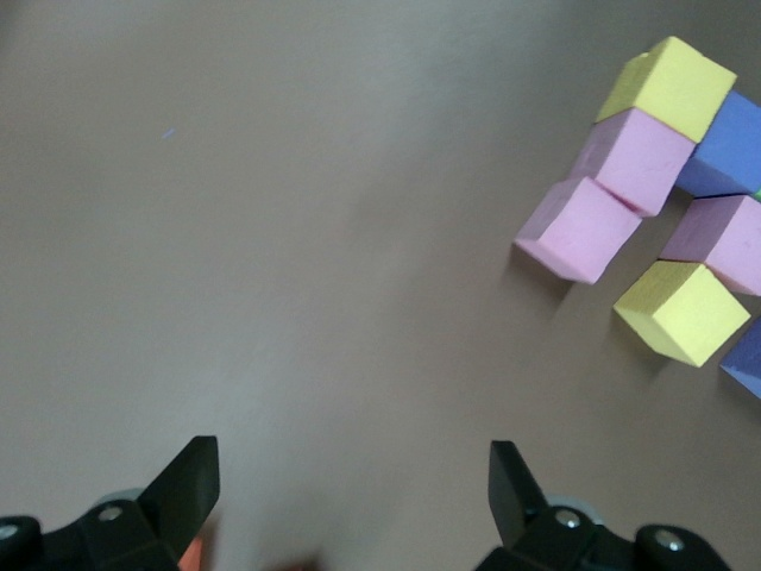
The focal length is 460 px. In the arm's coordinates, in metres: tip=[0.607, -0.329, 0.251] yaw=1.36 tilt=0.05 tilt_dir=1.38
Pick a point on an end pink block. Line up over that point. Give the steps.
End pink block: pixel (717, 234)
Where the gripper would land: (359, 334)
Gap right in the image ≈ 0.294 m
Gap up in the image ≈ 0.085 m
Image right, in the arm's axes = (cos(yaw), sin(yaw)) = (cos(1.36), sin(1.36)) = (0.209, 0.978)
Image up, in the arm's axes = (-sin(yaw), cos(yaw)) = (-0.978, 0.209)
Move = gap right * image right + gap up * image up = 0.294 * (0.209, 0.978) + 0.085 * (-0.978, 0.209) = (-0.022, 0.305) m
New position = tip + move = (0.607, -0.329) + (-0.022, 0.305) = (0.585, -0.024) m
Length of the move = sqrt((-0.022)^2 + 0.305^2) = 0.306 m
Lined up already (within 0.02 m)? 0.306 >= 0.02, so no
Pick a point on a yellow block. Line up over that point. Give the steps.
Yellow block: pixel (678, 306)
Where the gripper would land: (359, 334)
Gap right in the image ≈ 0.261 m
Gap up in the image ≈ 0.027 m
Image right, in the arm's axes = (cos(yaw), sin(yaw)) = (cos(1.36), sin(1.36)) = (0.209, 0.978)
Image up, in the arm's axes = (-sin(yaw), cos(yaw)) = (-0.978, 0.209)
Move = gap right * image right + gap up * image up = 0.261 * (0.209, 0.978) + 0.027 * (-0.978, 0.209) = (0.028, 0.261) m
New position = tip + move = (0.607, -0.329) + (0.028, 0.261) = (0.635, -0.068) m
Length of the move = sqrt(0.028^2 + 0.261^2) = 0.262 m
Lined up already (within 0.02 m)? 0.262 >= 0.02, so no
